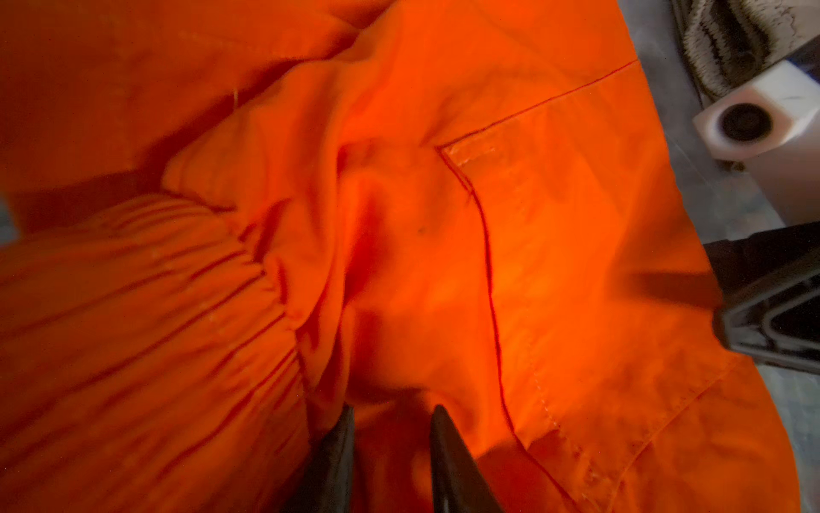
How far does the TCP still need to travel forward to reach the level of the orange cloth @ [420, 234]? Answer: The orange cloth is 31 millimetres ahead.
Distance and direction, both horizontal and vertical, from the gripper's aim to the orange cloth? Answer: 10 millimetres to the right and 51 millimetres up.
